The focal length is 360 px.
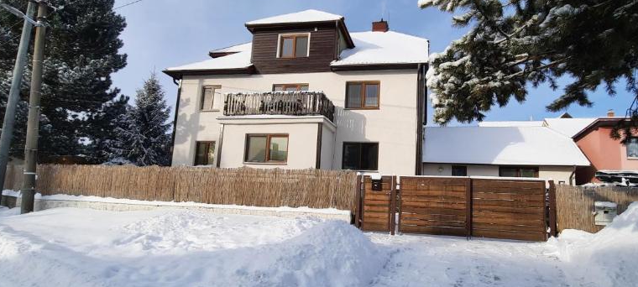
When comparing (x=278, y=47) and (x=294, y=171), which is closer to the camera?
(x=294, y=171)

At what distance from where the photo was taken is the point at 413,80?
52.3ft

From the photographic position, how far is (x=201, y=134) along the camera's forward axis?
18.5m

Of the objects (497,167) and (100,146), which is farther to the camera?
(100,146)

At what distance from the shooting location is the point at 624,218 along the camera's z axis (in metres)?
6.19

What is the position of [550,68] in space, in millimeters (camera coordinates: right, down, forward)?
(3227, -1047, 4776)

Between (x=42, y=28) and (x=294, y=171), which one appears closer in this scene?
(x=294, y=171)

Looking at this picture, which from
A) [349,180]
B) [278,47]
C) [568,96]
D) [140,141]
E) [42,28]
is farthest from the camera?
[140,141]

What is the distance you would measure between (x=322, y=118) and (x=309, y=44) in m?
4.76

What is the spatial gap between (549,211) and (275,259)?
302 inches

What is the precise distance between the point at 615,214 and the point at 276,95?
1291 centimetres

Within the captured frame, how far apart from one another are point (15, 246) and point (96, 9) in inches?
895

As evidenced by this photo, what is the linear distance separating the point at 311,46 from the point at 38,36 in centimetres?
1073

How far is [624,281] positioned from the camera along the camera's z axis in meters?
4.45

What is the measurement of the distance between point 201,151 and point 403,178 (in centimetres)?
1185

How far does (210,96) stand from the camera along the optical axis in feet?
62.6

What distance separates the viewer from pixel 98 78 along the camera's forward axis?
25030 mm

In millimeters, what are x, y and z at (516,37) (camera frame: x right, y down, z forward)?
(2139, -1146, 3741)

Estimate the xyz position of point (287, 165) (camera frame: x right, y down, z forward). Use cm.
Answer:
(-130, 97, 1569)

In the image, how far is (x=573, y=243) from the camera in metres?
7.04

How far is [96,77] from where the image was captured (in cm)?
2481

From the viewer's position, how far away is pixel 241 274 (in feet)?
15.2

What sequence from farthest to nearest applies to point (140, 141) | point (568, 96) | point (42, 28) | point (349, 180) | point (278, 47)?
point (140, 141) → point (278, 47) → point (42, 28) → point (349, 180) → point (568, 96)
